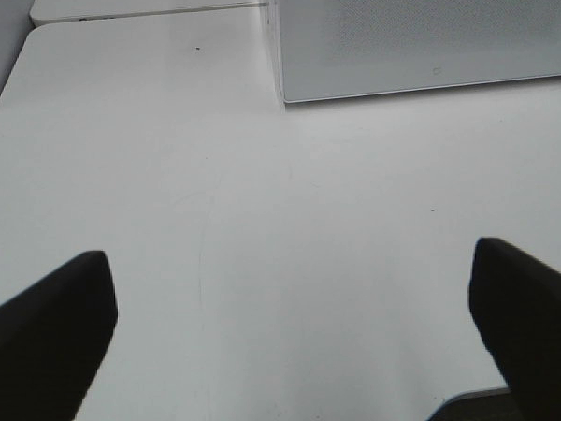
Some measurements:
**Which way to the microwave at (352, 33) from the tool tip, left or right?**
Right.

**How far forward until the jaws are level with the microwave, in m? A rough figure will do.**
Around 0.38 metres.

